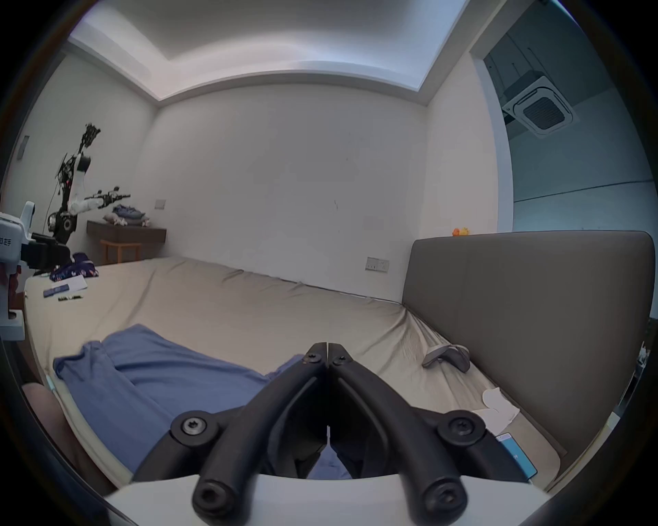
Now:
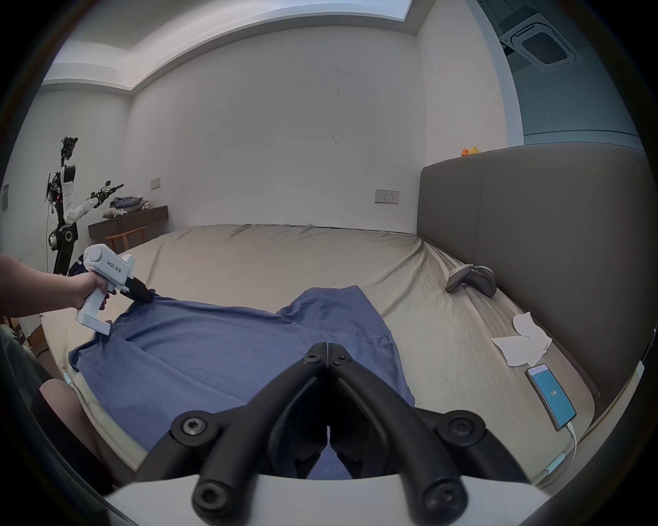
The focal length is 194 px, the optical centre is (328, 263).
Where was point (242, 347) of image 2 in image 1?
[231, 402]
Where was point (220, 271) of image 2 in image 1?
[210, 318]
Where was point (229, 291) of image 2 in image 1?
[219, 343]
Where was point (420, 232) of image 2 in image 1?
[405, 301]
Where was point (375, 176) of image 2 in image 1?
[368, 244]
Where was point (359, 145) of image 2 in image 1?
[358, 212]
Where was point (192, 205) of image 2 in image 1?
[190, 236]
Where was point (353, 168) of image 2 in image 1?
[349, 234]
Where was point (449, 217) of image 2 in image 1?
[433, 292]
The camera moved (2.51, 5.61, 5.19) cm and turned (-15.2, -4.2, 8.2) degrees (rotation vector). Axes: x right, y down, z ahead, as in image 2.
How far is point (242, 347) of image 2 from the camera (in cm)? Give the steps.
Match in image 1: (231, 402)
Lens distortion: too large to triangulate
Depth by eye ≈ 31.3 cm
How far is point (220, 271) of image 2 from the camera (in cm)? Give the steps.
Match in image 1: (210, 318)
Lens distortion: too large to triangulate
Depth by eye ≈ 61.7 cm
